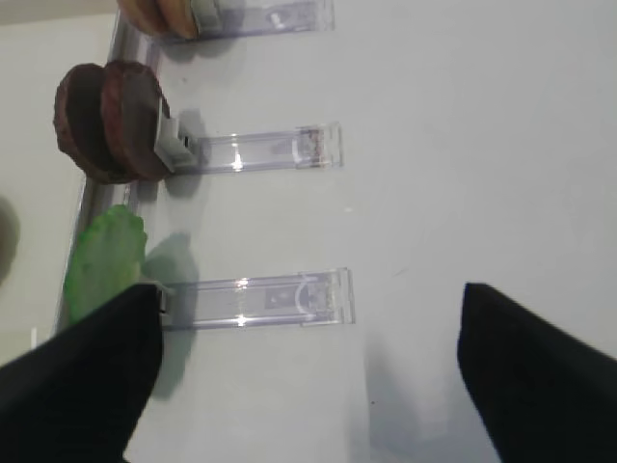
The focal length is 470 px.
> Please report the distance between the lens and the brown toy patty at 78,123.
About 12.7 inches
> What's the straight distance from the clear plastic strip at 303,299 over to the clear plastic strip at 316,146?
About 5.1 inches
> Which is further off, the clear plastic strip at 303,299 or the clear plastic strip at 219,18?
The clear plastic strip at 219,18
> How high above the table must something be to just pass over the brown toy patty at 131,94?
About 3.7 inches
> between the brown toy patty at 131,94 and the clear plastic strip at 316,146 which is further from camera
The clear plastic strip
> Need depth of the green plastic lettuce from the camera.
About 11.0 inches
